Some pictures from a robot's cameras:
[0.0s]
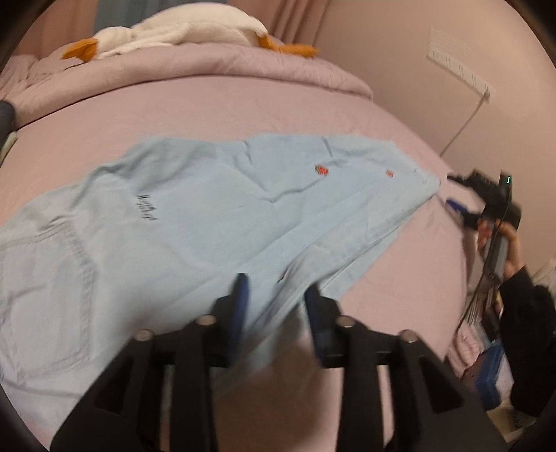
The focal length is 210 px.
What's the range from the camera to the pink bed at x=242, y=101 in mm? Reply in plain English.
The estimated depth of the pink bed at x=242, y=101 from the camera is 346 mm.
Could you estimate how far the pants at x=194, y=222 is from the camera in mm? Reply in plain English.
The pants at x=194, y=222 sit 151 mm from the camera.
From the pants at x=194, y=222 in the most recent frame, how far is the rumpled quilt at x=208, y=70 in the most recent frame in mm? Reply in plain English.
Straight-line distance, the pants at x=194, y=222 in the most recent frame to the rumpled quilt at x=208, y=70 in the most recent frame: 451 mm.
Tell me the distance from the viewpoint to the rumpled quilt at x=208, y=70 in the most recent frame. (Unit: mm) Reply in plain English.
The photo places the rumpled quilt at x=208, y=70 in the most recent frame at a depth of 385 mm.
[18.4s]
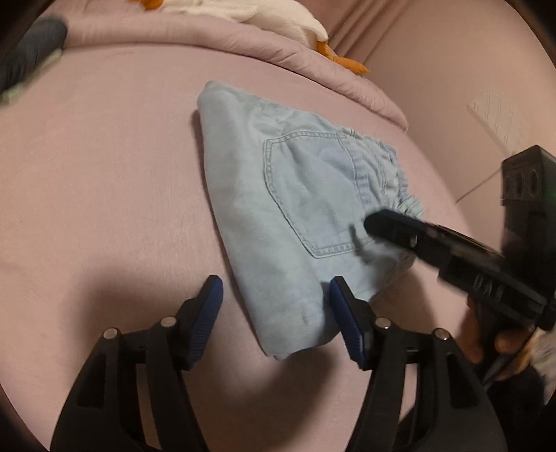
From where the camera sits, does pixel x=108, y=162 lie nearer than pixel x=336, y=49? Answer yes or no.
yes
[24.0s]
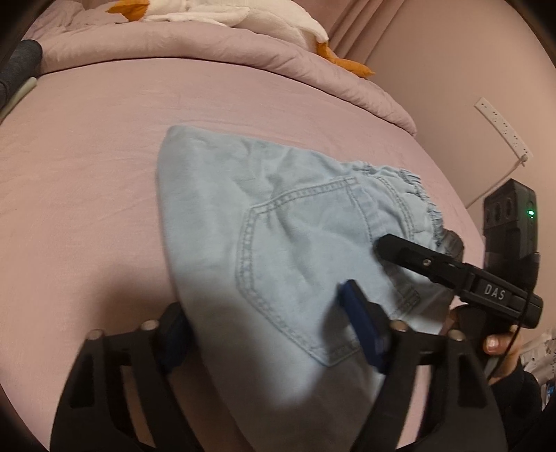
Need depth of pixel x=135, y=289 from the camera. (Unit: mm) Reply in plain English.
From the viewpoint of this photo, pixel x=135, y=289 is 84 mm away.
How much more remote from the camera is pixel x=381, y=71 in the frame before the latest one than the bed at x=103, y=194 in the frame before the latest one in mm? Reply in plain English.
The additional distance from the camera to pixel x=381, y=71 in the frame before the latest one, beyond the bed at x=103, y=194 in the frame before the latest one, is 1003 mm.
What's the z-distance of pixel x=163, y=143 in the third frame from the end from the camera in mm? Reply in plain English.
In camera coordinates, pixel x=163, y=143 in the third frame from the end has a depth of 164 mm.
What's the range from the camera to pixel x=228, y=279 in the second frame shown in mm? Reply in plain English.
As far as I can tell, pixel x=228, y=279 in the second frame shown is 85 mm from the camera.
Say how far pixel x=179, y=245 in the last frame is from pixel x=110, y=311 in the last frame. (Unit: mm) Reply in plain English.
distance from pixel x=179, y=245 in the last frame to pixel x=110, y=311 in the last frame is roughly 51 mm
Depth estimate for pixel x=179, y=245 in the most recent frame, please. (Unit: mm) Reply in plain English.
Pixel x=179, y=245 in the most recent frame sits 100 mm from the camera.
